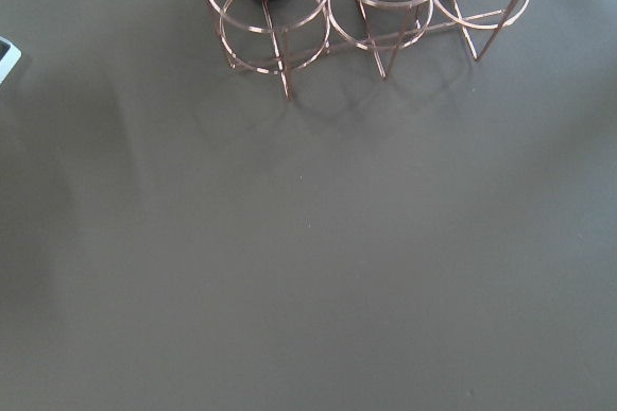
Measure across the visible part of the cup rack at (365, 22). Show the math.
Actual span ≈ 28.3 cm
Edge pixels: (215, 22), (514, 22)
Span in the image = 514 − 215 = 299 px
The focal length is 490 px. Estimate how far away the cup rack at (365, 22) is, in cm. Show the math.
Distance from the camera = focal length × actual span ÷ span in the image = 490 × 28.3 ÷ 299 = 46.4 cm
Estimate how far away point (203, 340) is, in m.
0.40
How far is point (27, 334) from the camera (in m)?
0.39
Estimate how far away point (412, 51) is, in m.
0.47
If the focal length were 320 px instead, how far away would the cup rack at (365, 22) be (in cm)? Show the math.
Distance from the camera = focal length × actual span ÷ span in the image = 320 × 28.3 ÷ 299 = 30.3 cm
